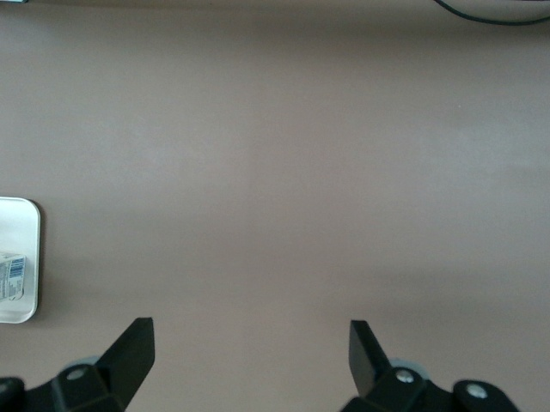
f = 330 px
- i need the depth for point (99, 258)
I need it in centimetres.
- around 58.0 centimetres
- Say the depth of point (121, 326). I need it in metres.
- around 0.585 metres
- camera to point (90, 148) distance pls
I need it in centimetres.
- around 57.1 centimetres
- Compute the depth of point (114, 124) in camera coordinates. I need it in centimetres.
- around 56.9 centimetres
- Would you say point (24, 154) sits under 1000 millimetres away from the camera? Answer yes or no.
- yes
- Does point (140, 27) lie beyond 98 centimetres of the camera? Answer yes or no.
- no
